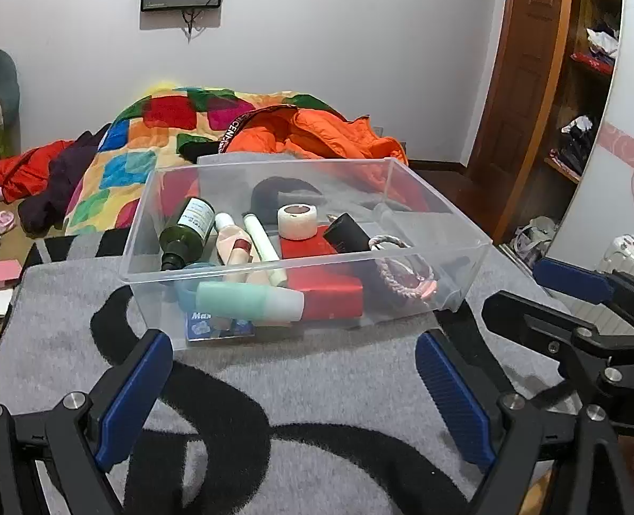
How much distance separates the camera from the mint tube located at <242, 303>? Approx. 194 mm.
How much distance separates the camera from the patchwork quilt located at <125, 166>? Approx. 613 mm.
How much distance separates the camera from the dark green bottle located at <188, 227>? Approx. 259 mm.
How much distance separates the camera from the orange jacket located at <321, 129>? Approx. 570 mm.
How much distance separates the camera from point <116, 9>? Approx. 1028 mm.
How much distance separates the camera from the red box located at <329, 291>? Approx. 209 mm.
